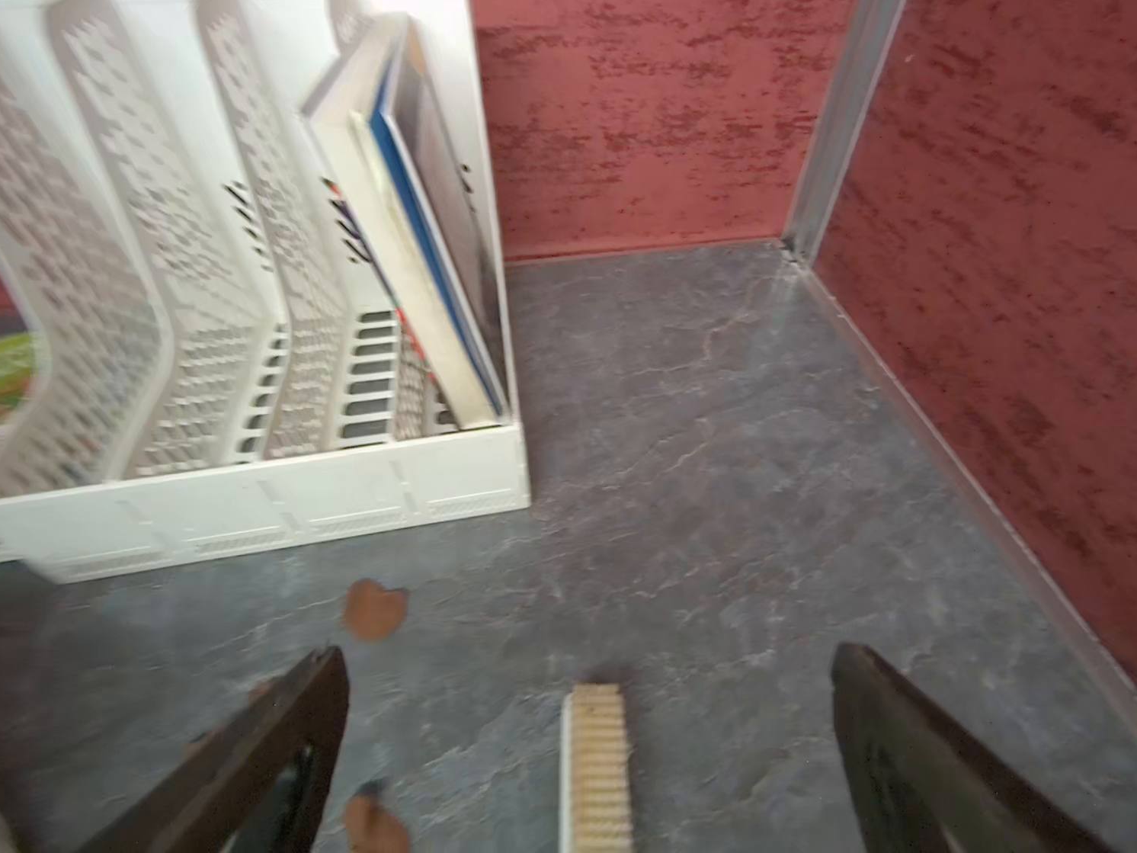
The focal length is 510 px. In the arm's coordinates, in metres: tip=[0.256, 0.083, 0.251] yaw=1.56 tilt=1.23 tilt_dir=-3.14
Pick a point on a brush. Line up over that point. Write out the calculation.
Brush: pixel (594, 762)
Spot straight below the gripper: (598, 829)
Gap right in the image ≈ -0.001 m
Gap up in the image ≈ 0.025 m
Image right, in the arm's axes = (cos(yaw), sin(yaw)) = (cos(1.56), sin(1.56)) = (0.011, 1.000)
Image up, in the arm's axes = (-sin(yaw), cos(yaw)) = (-1.000, 0.011)
Move = gap right × image right + gap up × image up = -0.001 × (0.011, 1.000) + 0.025 × (-1.000, 0.011) = (-0.025, -0.001) m
New position = tip + move = (0.256, 0.083) + (-0.025, -0.001) = (0.231, 0.082) m
Distance to move = √((-0.025)² + (-0.001)²) = 0.025 m
Lined up before the move (within 0.02 m)? 0.025 ≥ 0.02, so no
